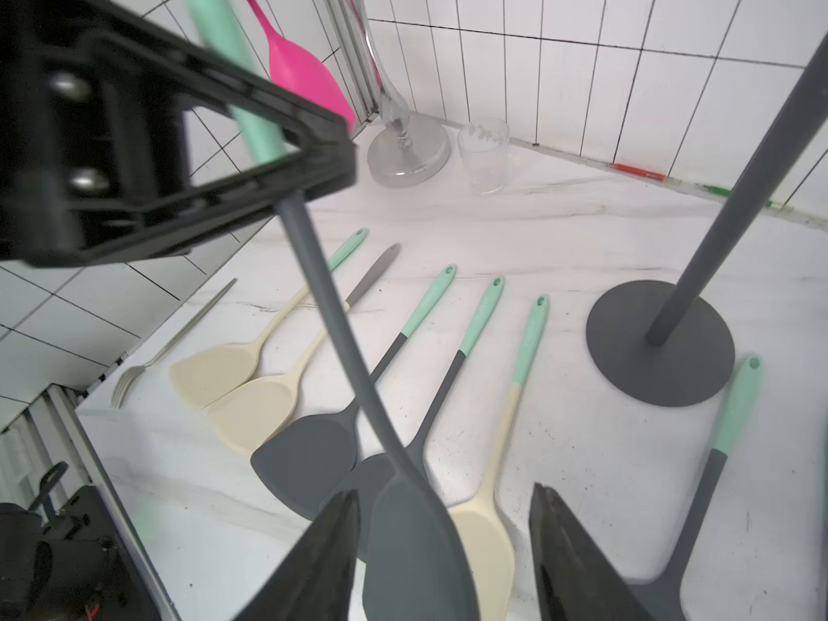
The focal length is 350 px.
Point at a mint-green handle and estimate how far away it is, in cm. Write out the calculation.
Location: (494, 290)
Edges: (462, 352), (502, 276)
Span in the image = sqrt((502 - 462)^2 + (352 - 276)^2) = 86 px
Actual span: about 11.1 cm
Distance from the camera = focal length * actual span / span in the image = 350 * 11.1 / 86 = 45.2 cm
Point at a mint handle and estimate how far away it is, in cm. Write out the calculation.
Location: (446, 277)
Edges: (404, 335), (454, 264)
Span in the image = sqrt((454 - 404)^2 + (335 - 264)^2) = 87 px
Actual span: about 11.6 cm
Distance from the camera = focal length * actual span / span in the image = 350 * 11.6 / 87 = 46.7 cm
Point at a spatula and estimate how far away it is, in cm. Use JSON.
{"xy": [204, 376], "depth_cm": 44.2}
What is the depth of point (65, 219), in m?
0.09
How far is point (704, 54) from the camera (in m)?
0.38
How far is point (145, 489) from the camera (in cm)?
41.7
